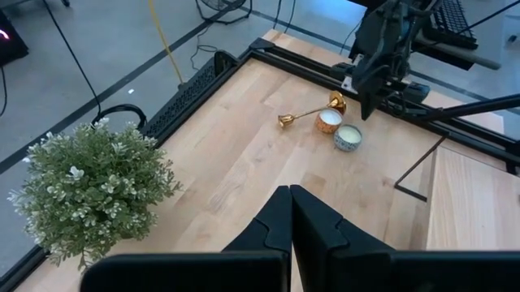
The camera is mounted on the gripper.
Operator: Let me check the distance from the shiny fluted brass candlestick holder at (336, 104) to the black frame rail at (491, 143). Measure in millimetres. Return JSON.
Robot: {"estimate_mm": 417}
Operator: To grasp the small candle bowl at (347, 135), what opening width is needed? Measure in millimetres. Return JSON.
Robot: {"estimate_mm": 63}
